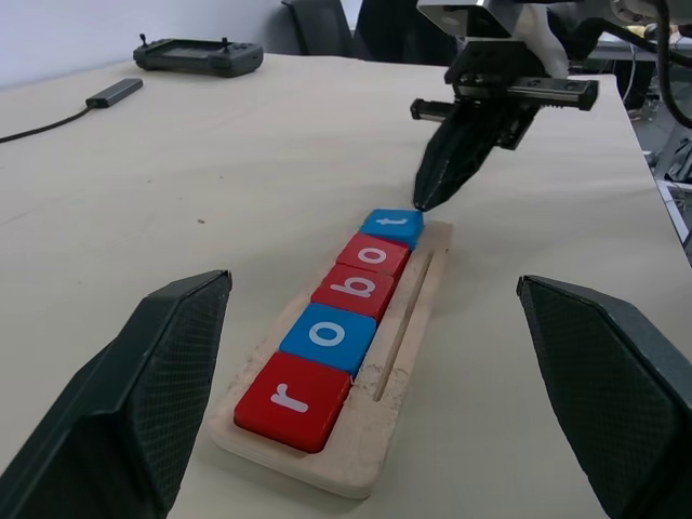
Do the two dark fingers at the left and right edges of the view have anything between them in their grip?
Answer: No, they are spread open and aren't gripping anything.
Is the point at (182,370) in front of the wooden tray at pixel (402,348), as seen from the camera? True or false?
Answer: True.
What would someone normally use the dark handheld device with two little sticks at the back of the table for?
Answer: It looks like a remote controller, normally used to steer a machine such as a robot or drone by hand.
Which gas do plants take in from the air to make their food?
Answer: Carbon dioxide
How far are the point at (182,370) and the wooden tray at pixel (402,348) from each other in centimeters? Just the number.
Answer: 10.8
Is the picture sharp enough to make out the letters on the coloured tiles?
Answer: Yes, the white letters on the tiles are clear and easy to read.
